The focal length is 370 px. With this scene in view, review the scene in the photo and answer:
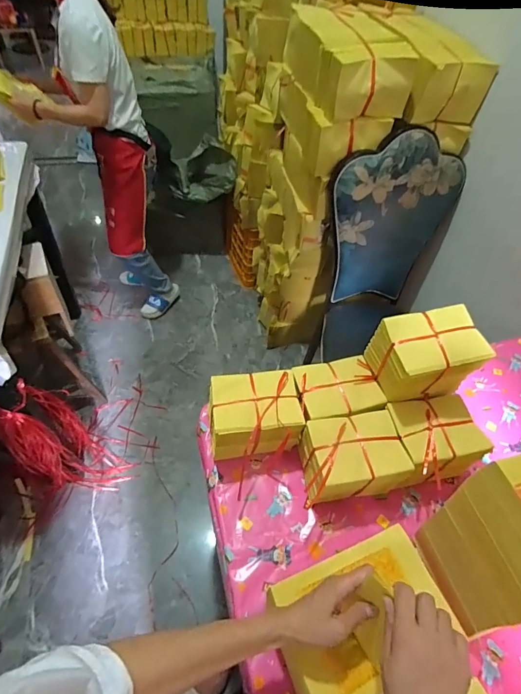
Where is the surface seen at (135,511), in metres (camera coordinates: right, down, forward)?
(-0.450, 0.594, 1.355)

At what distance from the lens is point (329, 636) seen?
422mm

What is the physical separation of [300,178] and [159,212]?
1.489 m

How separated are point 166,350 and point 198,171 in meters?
0.882

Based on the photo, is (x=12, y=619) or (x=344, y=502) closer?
(x=344, y=502)

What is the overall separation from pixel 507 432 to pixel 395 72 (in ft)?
3.161

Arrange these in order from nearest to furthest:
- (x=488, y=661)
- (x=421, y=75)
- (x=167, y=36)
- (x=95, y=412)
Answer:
(x=488, y=661), (x=421, y=75), (x=95, y=412), (x=167, y=36)

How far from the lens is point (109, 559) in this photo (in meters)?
1.241

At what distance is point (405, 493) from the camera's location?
72.9 cm

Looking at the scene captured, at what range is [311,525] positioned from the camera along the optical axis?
680 mm

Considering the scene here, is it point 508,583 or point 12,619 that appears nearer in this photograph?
point 508,583

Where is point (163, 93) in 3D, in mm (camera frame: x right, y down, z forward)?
(-491, -1279, 1880)

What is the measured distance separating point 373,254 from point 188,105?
74.88 inches

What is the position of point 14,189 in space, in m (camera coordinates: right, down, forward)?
(-0.738, -0.473, 1.122)

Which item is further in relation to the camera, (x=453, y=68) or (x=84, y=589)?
(x=84, y=589)

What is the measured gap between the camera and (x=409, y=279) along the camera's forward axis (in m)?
1.467

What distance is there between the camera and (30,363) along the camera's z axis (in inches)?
59.38

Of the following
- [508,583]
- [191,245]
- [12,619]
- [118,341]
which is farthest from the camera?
[191,245]

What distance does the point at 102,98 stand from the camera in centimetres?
117.7

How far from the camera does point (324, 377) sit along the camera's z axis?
2.469ft

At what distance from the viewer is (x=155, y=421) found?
156.1 cm

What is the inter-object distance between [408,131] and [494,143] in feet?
0.826

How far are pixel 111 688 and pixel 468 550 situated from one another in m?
0.476
